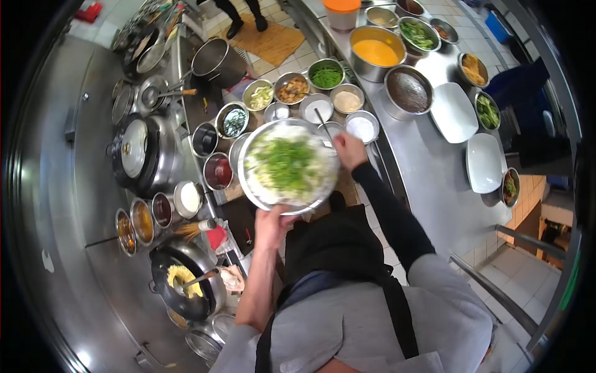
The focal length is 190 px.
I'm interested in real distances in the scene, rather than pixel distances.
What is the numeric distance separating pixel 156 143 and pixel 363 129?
40.94 inches

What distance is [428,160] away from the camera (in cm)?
55.7

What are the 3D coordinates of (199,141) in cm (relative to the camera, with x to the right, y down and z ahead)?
(-46.5, -21.4, 80.6)

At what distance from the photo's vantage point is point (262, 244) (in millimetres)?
444

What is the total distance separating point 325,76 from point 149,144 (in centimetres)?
94.9

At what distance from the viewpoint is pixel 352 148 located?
1.632 ft

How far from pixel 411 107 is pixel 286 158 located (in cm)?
43.4

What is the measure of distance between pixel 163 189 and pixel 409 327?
121.8cm

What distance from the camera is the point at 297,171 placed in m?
0.412

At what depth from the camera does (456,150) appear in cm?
52.4

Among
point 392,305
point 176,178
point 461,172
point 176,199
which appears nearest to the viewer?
point 392,305

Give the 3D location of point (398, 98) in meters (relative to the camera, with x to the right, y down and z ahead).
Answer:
(0.315, -0.274, 0.493)

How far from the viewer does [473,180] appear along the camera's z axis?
1.532 feet

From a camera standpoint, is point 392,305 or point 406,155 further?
point 406,155

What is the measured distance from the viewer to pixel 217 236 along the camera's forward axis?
818mm

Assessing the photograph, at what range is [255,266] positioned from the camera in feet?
1.423

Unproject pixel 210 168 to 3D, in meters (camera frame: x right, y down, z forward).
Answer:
(-0.385, -0.079, 0.782)

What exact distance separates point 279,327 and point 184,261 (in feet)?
2.589

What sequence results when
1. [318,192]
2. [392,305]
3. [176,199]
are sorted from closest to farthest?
[392,305] < [318,192] < [176,199]

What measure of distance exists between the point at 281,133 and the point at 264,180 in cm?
11.5

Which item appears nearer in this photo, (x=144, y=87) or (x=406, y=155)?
(x=406, y=155)

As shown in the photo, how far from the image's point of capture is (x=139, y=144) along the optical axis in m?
0.733

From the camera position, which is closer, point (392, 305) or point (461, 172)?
point (392, 305)
